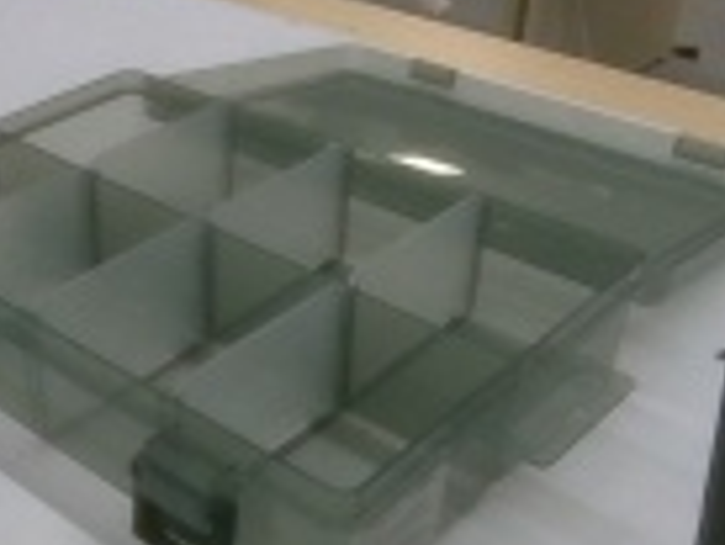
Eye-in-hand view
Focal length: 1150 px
From the camera, how far is the point at <309, 140>?
Roughly 371 mm.
What depth would a depth sensor at the camera report for the point at <230, 394>?
Maybe 268 mm.
Figure out whether the point at <436, 500> or the point at <600, 13> is nearer the camera.
The point at <436, 500> is nearer the lens.
distance the point at <547, 346> and the point at <690, 119>
~301 mm
